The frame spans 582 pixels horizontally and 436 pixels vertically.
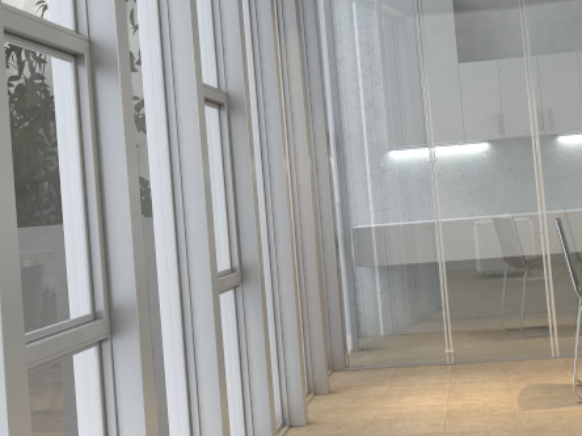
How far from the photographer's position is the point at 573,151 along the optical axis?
7454mm

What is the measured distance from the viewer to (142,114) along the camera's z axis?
148 inches

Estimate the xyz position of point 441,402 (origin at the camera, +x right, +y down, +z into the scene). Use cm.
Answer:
(79, 97, 625)

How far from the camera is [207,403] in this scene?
408 cm

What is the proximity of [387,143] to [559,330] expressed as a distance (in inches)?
63.7

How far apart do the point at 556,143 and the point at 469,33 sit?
90 cm

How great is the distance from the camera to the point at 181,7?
4059 mm

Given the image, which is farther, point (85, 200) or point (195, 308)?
point (195, 308)

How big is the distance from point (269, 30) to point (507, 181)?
2354 millimetres

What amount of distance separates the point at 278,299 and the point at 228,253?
3.30ft

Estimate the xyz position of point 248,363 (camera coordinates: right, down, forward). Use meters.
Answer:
(-0.18, 0.62, 4.99)

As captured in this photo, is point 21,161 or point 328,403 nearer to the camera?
point 21,161

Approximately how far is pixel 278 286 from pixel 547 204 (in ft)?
7.83

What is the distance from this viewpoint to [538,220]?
7.52m

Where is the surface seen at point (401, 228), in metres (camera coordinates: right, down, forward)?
(0.72, 0.07, 7.61)

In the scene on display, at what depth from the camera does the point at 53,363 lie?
2.82m

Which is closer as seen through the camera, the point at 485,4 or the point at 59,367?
the point at 59,367

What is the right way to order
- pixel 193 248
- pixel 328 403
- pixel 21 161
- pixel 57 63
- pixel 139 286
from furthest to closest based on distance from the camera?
pixel 328 403, pixel 193 248, pixel 139 286, pixel 57 63, pixel 21 161

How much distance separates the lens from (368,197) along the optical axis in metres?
7.66

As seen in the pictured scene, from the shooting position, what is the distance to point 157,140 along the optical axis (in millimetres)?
3938

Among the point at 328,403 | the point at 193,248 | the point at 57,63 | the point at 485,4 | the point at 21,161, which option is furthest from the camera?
the point at 485,4

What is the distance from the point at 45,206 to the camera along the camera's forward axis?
285cm

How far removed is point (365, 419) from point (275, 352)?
0.57 metres
